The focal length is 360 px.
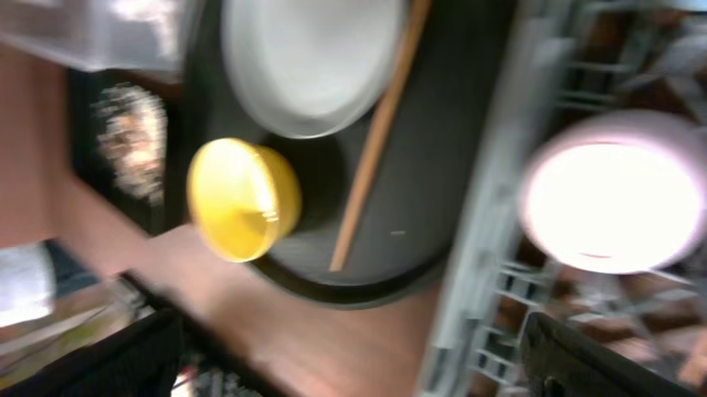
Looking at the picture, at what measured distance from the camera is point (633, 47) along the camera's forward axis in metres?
0.19

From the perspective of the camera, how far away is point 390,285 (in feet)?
1.01

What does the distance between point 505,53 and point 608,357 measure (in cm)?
21.3

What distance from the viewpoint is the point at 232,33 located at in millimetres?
347

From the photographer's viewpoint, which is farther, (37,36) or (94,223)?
(94,223)

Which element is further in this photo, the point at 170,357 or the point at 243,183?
the point at 243,183

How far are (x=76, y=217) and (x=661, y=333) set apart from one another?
876 millimetres

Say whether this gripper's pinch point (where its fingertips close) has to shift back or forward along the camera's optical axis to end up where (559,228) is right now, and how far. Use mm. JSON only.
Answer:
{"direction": "forward", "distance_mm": 51}

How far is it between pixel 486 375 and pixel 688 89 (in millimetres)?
225

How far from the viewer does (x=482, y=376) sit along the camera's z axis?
0.28m

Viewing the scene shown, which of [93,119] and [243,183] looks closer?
[243,183]

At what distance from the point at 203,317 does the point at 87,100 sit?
1.273ft

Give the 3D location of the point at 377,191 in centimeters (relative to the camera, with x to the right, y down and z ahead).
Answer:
(2.3, -0.5, 30.8)

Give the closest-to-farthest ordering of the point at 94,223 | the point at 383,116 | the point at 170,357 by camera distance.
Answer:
the point at 170,357 < the point at 383,116 < the point at 94,223

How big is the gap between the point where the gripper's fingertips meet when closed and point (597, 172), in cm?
11.1

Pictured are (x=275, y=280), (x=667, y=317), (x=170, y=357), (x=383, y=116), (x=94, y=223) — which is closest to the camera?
(x=170, y=357)

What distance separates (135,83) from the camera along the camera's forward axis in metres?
0.48

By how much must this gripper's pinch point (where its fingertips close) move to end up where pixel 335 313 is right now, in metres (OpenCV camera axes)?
(-0.015, 0.083, 0.267)

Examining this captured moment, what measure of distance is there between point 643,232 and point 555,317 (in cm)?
13.6

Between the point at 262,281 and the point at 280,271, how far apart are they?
0.04 metres

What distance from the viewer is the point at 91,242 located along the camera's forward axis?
0.68 meters

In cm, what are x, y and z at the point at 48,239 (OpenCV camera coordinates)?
(-69.8, 9.8, 82.0)

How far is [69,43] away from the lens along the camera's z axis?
46.6 cm

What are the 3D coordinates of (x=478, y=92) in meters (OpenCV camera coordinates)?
(0.089, -0.073, 0.248)

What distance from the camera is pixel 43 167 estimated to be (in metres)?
0.75

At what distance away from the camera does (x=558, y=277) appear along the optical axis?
0.24 metres

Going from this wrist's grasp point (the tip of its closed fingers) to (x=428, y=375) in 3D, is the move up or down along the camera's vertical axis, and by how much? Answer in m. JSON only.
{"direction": "down", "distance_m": 0.064}
